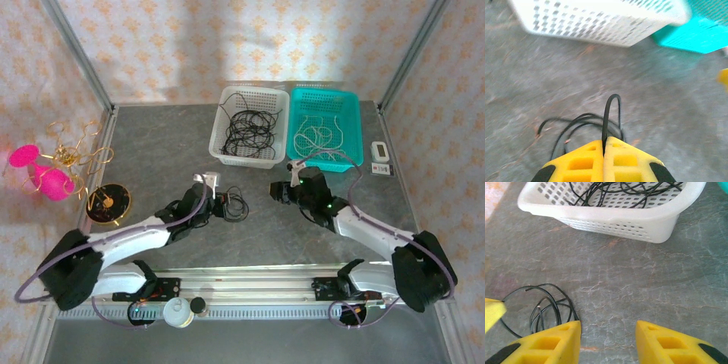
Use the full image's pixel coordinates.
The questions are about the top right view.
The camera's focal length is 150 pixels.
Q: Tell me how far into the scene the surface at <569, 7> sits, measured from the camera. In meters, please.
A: 0.169 m
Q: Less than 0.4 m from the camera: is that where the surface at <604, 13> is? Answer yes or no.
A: yes
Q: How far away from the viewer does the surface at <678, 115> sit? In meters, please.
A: 0.276 m
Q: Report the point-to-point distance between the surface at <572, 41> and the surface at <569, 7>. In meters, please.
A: 0.083 m
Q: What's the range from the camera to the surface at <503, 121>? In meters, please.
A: 0.164 m
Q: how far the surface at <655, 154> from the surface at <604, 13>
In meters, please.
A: 0.209 m
